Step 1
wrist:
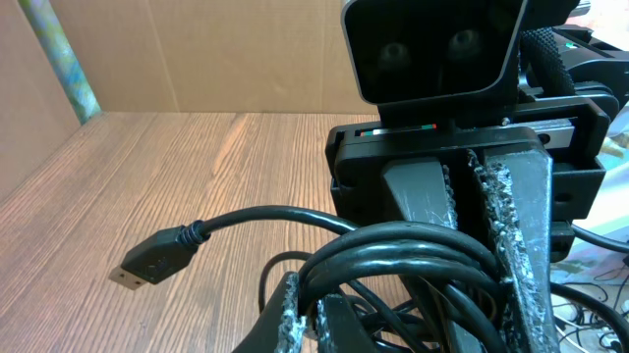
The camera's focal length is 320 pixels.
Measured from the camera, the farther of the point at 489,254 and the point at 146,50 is the point at 146,50.
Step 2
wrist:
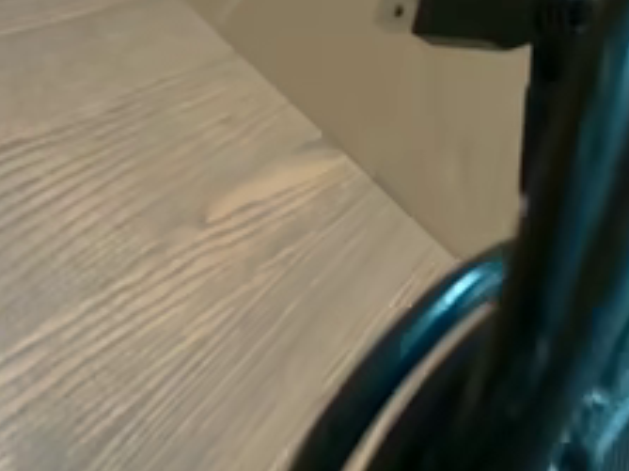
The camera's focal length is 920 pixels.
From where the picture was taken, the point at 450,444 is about 88 mm away.
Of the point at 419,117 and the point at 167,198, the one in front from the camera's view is the point at 167,198.
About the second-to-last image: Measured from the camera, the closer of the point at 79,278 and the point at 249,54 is the point at 79,278.
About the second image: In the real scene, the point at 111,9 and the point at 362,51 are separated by 233 mm, point to point.
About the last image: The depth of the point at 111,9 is 901 mm.
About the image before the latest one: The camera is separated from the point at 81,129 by 781 mm.
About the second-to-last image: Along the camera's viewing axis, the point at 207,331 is 421 mm out.
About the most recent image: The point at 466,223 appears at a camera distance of 955 mm.
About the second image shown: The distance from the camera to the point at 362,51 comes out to 935 mm.
